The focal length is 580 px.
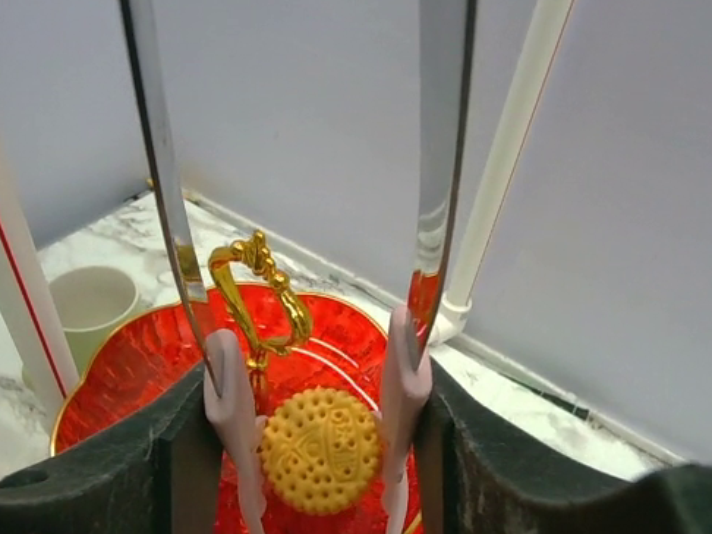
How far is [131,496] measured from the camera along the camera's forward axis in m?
0.08

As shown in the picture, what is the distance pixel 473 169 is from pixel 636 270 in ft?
0.55

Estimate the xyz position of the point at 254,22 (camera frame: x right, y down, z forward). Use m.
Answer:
(-0.106, -0.253, 0.605)

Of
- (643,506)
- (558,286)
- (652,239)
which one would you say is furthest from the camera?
(558,286)

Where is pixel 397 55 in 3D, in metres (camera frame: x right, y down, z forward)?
(0.038, -0.191, 0.529)

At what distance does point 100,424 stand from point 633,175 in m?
0.42

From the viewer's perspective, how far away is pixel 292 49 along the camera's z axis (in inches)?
23.41

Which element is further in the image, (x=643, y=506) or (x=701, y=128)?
(x=701, y=128)

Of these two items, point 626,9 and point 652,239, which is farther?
point 652,239

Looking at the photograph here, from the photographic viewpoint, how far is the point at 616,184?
0.47 m

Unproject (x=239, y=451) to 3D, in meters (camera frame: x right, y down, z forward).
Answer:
(-0.026, 0.041, 0.127)

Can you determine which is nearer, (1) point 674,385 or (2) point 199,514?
(2) point 199,514

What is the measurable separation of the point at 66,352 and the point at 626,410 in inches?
19.99

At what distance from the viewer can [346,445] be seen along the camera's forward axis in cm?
13.3

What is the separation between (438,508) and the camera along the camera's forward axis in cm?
9.9

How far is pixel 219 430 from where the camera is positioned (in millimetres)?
119

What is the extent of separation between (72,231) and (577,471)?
764 mm

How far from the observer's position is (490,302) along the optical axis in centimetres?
60.3

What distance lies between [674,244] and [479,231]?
0.16m

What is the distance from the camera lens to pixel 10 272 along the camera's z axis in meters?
0.27

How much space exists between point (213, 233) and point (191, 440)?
0.64 metres

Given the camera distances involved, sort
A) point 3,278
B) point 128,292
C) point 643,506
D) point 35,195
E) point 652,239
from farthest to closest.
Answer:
point 35,195, point 128,292, point 652,239, point 3,278, point 643,506

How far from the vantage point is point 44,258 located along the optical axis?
25.67 inches
